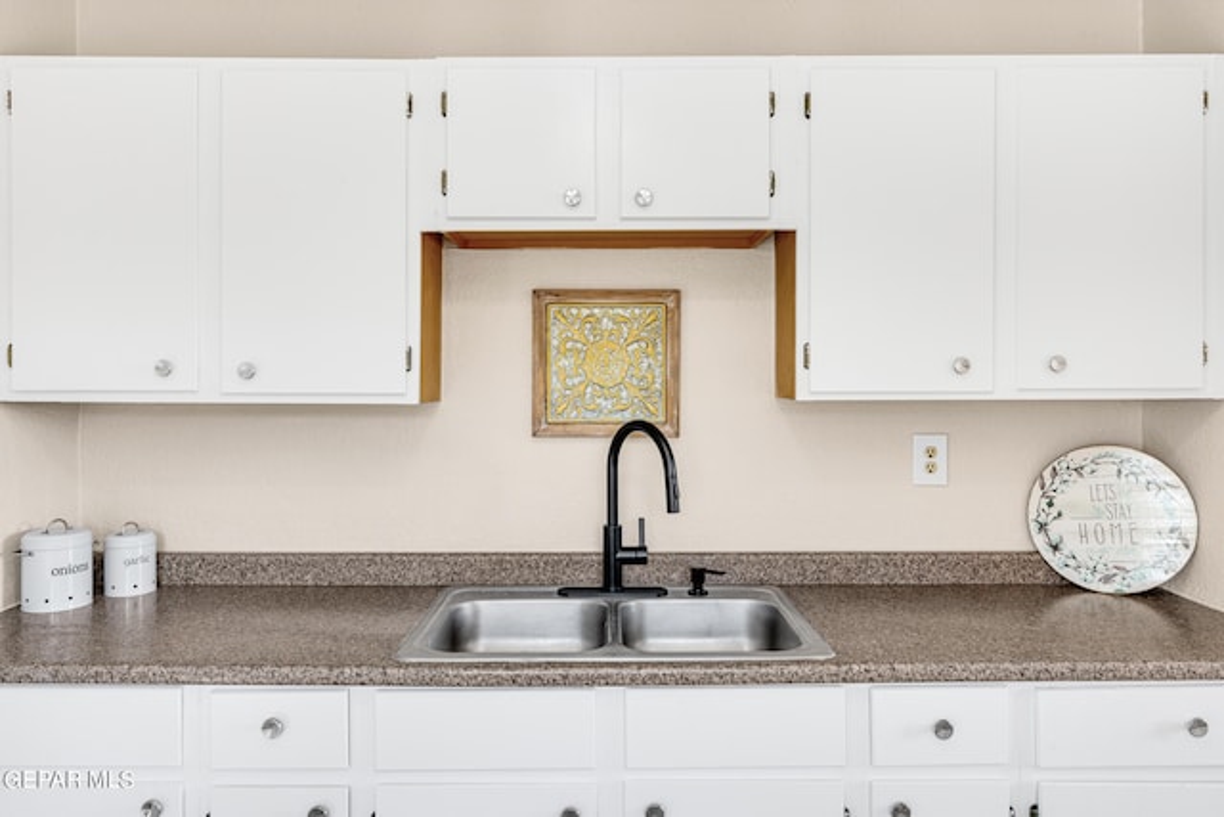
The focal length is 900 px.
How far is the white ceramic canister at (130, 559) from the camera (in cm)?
202.3
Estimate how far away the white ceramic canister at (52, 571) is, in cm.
189.8
